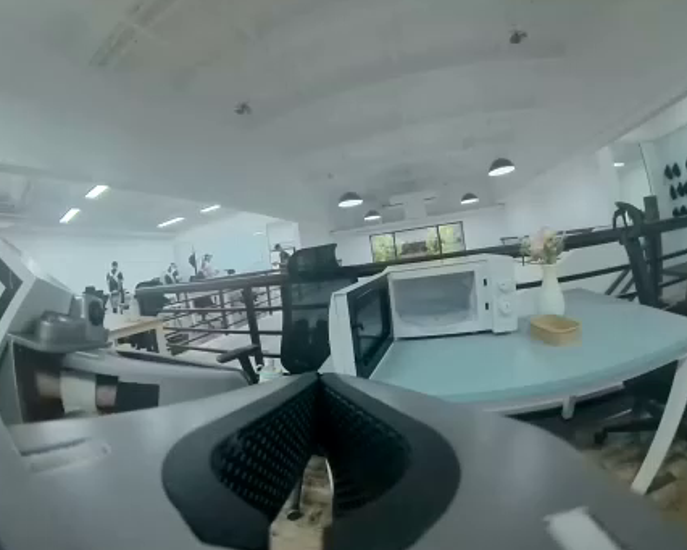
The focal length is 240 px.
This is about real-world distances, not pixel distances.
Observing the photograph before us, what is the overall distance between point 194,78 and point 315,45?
55.16 inches

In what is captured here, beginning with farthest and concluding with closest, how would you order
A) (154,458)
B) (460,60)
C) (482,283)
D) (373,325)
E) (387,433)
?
(460,60) > (482,283) > (373,325) > (387,433) > (154,458)

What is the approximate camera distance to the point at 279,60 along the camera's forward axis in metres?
2.108

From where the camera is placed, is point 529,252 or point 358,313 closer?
point 358,313

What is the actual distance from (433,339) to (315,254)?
72.1 cm

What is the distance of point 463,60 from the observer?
2377 millimetres

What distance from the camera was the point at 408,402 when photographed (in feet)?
0.262

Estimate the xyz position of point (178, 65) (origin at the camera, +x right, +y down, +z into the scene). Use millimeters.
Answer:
(-1697, -2191, 1692)

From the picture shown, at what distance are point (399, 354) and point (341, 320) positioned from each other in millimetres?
322

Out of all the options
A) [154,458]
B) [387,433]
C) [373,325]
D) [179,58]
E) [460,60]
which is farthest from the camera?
[460,60]

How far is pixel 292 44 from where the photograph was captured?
196.1 cm

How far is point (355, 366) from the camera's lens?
51.8 centimetres

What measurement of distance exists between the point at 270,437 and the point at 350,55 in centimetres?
342.1

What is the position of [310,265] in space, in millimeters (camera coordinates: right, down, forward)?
(-173, -50, 1272)

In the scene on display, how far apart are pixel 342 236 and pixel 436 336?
534.4 cm

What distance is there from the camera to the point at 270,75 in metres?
2.238

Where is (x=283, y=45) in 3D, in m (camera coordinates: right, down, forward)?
(-0.604, -2.463, 1.948)

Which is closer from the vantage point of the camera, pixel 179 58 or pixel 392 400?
pixel 392 400

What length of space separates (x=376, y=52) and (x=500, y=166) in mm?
2890

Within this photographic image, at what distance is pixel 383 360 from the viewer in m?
0.710

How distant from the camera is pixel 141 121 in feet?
6.531

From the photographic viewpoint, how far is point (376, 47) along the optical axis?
2.183m

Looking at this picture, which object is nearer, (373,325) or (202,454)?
(202,454)
